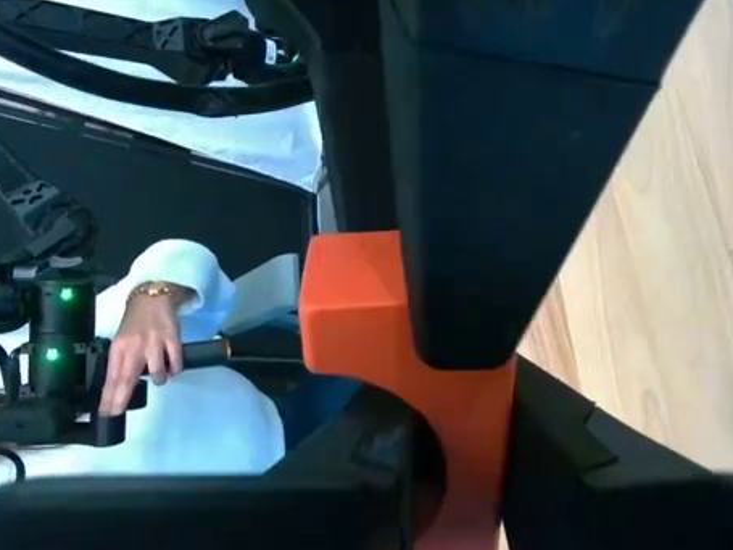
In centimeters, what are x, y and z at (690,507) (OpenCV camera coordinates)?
(2.6, 1.8, 3.9)

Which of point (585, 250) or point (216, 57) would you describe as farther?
point (216, 57)

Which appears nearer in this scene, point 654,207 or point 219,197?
point 654,207

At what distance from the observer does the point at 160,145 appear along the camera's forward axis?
2.200 metres

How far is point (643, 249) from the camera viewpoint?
26.7 cm

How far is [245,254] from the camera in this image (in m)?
2.274

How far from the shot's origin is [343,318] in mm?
69

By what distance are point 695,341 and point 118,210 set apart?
2111mm

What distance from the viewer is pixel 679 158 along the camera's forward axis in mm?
257

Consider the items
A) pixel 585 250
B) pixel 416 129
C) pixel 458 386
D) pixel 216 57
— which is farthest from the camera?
pixel 216 57

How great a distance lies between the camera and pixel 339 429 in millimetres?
66

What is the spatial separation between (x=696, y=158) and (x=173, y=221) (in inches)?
83.04

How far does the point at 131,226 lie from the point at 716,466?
6.912ft

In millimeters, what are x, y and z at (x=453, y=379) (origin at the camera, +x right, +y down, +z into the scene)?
(12, 15, 72)

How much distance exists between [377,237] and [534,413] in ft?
0.117

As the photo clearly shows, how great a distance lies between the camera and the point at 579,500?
0.195ft

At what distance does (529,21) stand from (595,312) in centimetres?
27.1

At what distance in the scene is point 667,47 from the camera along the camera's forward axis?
44 mm

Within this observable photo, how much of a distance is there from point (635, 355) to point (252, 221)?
220.5 cm

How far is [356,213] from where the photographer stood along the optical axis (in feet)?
0.325

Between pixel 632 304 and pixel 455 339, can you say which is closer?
pixel 455 339

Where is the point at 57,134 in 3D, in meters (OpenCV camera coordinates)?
(-1.129, -0.513, 1.972)

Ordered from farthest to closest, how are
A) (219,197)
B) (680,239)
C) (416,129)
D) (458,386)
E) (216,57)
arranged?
1. (219,197)
2. (216,57)
3. (680,239)
4. (458,386)
5. (416,129)
